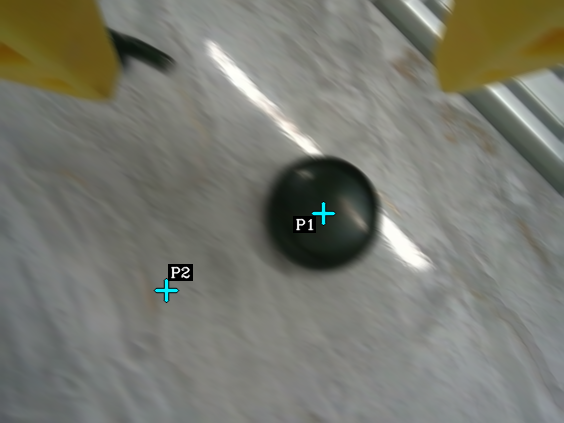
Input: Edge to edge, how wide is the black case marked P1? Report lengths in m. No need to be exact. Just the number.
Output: 0.05
